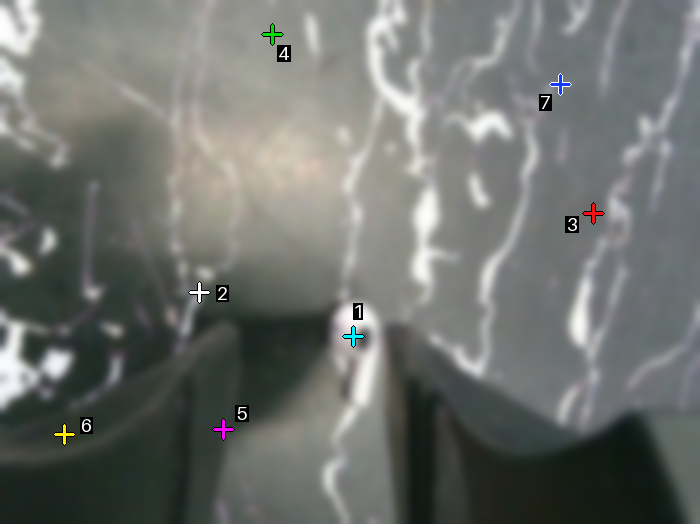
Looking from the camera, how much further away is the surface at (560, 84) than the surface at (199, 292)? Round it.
~4 cm
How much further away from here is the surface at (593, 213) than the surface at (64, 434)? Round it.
~12 cm
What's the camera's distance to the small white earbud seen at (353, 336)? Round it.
~16 cm
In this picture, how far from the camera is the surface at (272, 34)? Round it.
~15 cm
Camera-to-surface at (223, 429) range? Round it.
~13 cm
